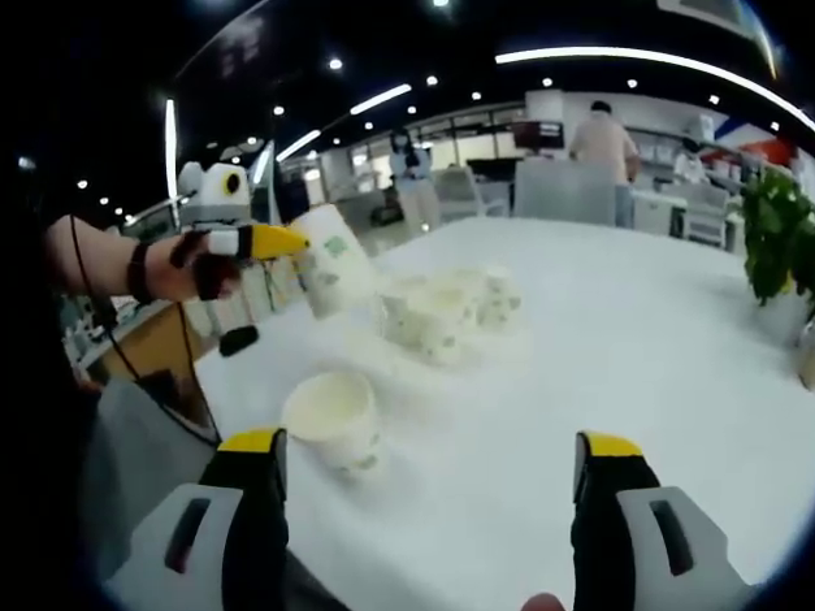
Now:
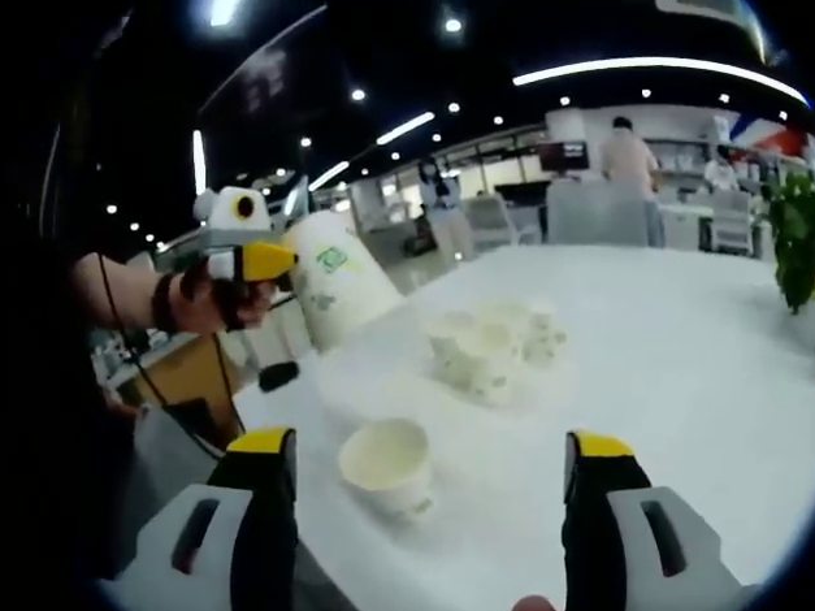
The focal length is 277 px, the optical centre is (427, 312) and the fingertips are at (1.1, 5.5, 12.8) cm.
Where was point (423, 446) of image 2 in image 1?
[364, 399]
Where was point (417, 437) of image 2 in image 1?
[359, 390]
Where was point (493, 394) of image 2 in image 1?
[442, 354]
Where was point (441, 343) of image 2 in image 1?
[393, 303]
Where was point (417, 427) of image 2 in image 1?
[361, 381]
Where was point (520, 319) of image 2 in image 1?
[475, 282]
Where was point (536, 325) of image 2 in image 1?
[490, 288]
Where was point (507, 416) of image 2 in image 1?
[456, 376]
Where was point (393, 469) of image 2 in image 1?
[333, 421]
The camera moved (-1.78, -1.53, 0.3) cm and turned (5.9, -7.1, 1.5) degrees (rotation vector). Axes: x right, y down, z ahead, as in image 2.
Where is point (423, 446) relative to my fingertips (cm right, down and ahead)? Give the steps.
Match in image 1: (364, 399)
Lens distortion: too large to triangulate
Estimated depth ≈ 18.7 cm
Right of the camera ≈ -0.3 cm
Down from the camera ≈ 9.9 cm
From the fingertips = (right, down, depth) - fingertips = (-0.3, 9.9, 18.7) - (1.1, 5.5, 12.8) = (-1.4, 4.4, 5.9) cm
Is that point where the fingertips would close? no
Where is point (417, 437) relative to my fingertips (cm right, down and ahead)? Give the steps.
Match in image 1: (359, 390)
Lens distortion: too large to triangulate
Estimated depth ≈ 19.7 cm
Right of the camera ≈ -0.7 cm
Down from the camera ≈ 9.6 cm
From the fingertips = (right, down, depth) - fingertips = (-0.7, 9.6, 19.7) - (1.1, 5.5, 12.8) = (-1.8, 4.1, 6.9) cm
Is that point where the fingertips would close? no
